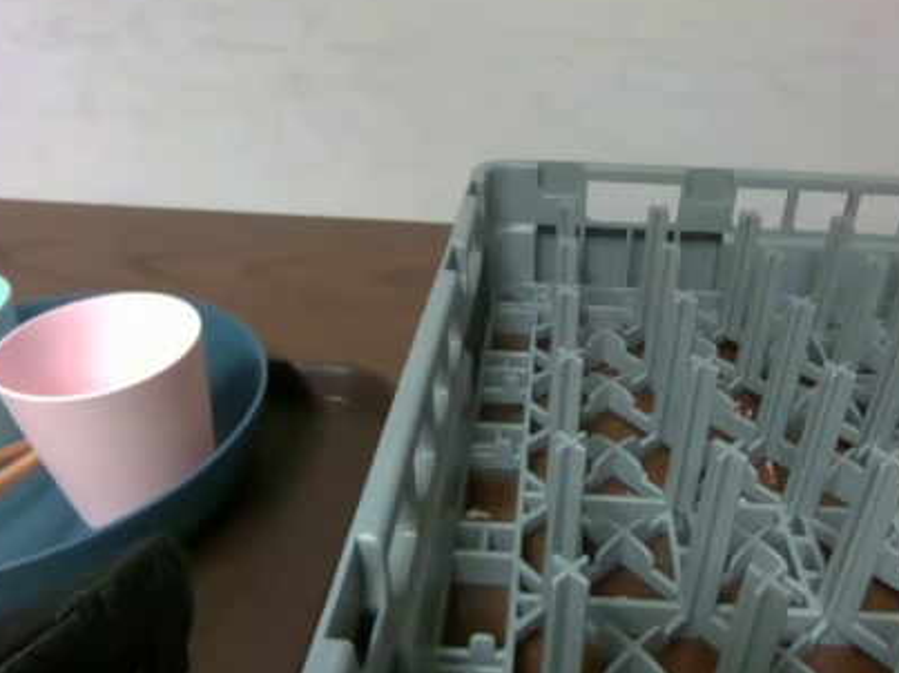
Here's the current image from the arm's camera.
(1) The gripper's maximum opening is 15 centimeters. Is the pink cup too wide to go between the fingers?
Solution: No.
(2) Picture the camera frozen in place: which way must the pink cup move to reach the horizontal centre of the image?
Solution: Right.
